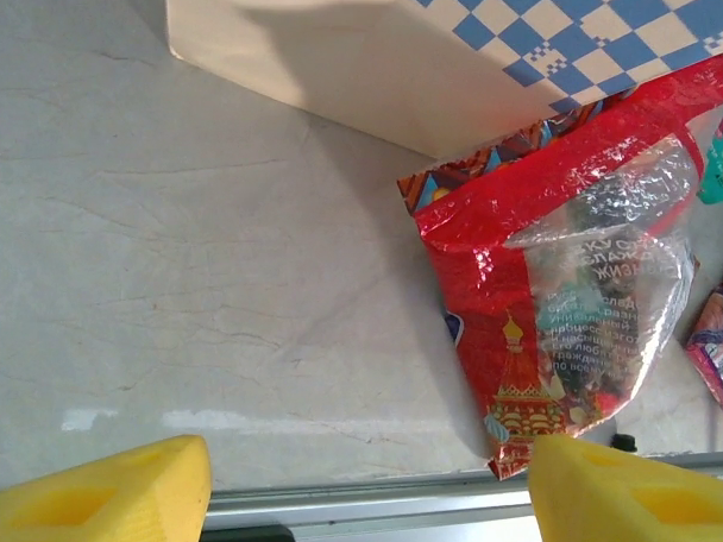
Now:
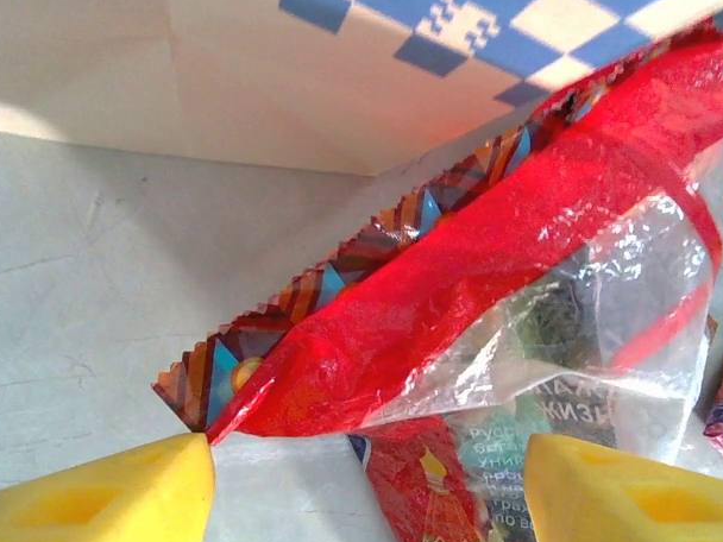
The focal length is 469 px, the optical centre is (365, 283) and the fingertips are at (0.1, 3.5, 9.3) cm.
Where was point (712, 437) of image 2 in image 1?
[691, 352]
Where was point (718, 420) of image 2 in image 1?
[696, 341]
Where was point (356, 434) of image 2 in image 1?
[455, 313]
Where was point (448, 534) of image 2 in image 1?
[519, 382]
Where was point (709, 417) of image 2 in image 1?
[689, 341]
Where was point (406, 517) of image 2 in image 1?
[487, 374]
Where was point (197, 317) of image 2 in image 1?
[360, 215]
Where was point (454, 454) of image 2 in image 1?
[532, 316]
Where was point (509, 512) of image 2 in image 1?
[564, 360]
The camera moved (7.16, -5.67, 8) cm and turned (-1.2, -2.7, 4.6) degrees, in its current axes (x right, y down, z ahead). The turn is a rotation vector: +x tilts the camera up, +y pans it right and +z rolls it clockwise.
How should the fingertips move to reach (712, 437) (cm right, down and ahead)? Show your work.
In image 1: (691, 352)
Lens distortion: small
Without the rotation = (691, 352) rotated by (1.2, 2.7, -4.6) degrees = (728, 316)
Shift in y = 316 − 437 = -121 px
Pixels from centre = 316 − 283 = 33 px
Depth = (focal length × move down − pixels from centre × move ahead) / shift = (469 × (-5.67) − 33 × 8) / (-121) = (-2659.23 − 264) / (-121) = -2923.23 / (-121) = 24.2 cm
Right of the camera ≈ 18.2 cm
Down from the camera ≈ 8.1 cm
From the fingertips = (right, down, depth) − fingertips = (18.2, 8.1, 24.2) − (0.1, 3.5, 9.3) = (18.1, 4.6, 14.9) cm
Between the fingers? no
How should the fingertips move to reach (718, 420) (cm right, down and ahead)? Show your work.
In image 1: (696, 341)
Lens distortion: small
Without the rotation = (696, 341) rotated by (1.2, 2.7, -4.6) degrees = (733, 304)
Shift in y = 304 − 420 = -116 px
Pixels from centre = 304 − 283 = 21 px
Depth = (focal length × move down − pixels from centre × move ahead) / shift = (469 × (-5.67) − 21 × 8) / (-116) = (-2659.23 − 168) / (-116) = -2827.23 / (-116) = 24.4 cm
Right of the camera ≈ 18.7 cm
Down from the camera ≈ 7.2 cm
From the fingertips = (right, down, depth) − fingertips = (18.7, 7.2, 24.4) − (0.1, 3.5, 9.3) = (18.6, 3.7, 15.1) cm
Between the fingers? no
